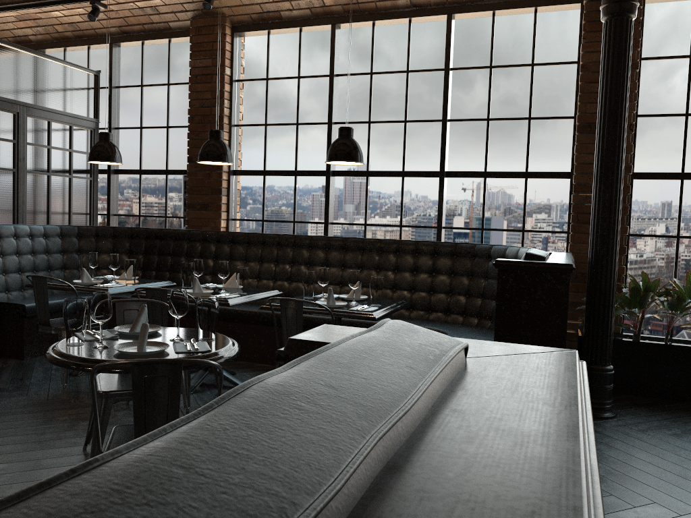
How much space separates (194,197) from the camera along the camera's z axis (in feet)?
22.5

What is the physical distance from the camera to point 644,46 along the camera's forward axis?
17.6ft

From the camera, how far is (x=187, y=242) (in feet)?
21.3

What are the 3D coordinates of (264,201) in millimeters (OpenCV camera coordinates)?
(-918, -651, 6755)

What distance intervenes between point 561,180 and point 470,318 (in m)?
1.63

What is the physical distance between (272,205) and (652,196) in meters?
3.83

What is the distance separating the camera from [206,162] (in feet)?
16.0

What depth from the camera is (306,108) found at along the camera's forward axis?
6538mm

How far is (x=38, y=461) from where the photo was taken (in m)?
3.22

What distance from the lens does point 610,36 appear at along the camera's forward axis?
4267mm

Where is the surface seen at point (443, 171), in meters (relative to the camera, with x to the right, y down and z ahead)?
(0.98, -0.87, 5.96)

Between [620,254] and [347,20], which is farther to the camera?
[347,20]

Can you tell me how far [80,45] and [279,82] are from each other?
9.19ft

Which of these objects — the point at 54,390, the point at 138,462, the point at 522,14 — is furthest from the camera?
the point at 522,14

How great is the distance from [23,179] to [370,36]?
13.1ft

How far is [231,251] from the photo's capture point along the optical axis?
6.26 meters

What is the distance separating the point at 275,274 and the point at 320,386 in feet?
18.2

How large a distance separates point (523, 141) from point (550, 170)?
0.38 m

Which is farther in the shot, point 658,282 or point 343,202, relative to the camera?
point 343,202

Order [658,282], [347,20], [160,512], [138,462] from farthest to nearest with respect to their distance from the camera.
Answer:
[347,20] → [658,282] → [138,462] → [160,512]

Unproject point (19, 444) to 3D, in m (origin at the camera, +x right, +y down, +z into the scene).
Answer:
(-1.88, 1.07, 3.45)

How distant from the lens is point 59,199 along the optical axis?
6882 millimetres

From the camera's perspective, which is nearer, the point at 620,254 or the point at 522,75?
the point at 620,254
